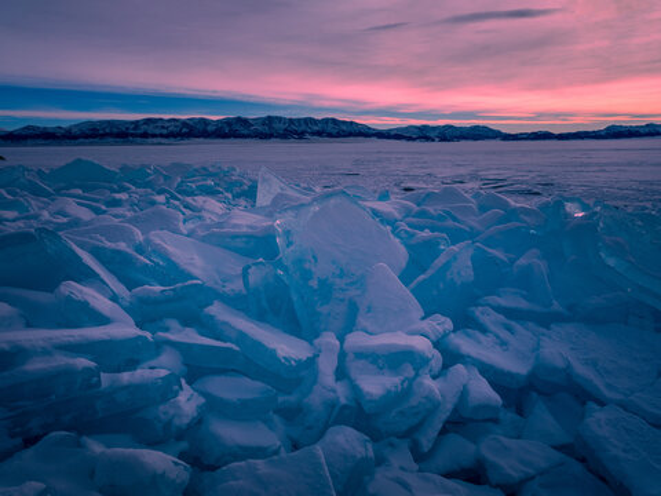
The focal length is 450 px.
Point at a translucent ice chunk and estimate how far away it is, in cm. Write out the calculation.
Pixel: (332, 259)
Endpoints: (313, 338), (346, 194)
Size in pixels = sqrt((346 - 313)**2 + (338 - 194)**2) = 148 px
Physical size ~ 75.0 cm
Distance = focal length * physical size / size in pixels = 450 * 75.0 / 148 = 228.0 cm
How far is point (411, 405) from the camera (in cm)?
168.6
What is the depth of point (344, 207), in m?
2.520
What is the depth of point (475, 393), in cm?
175.6
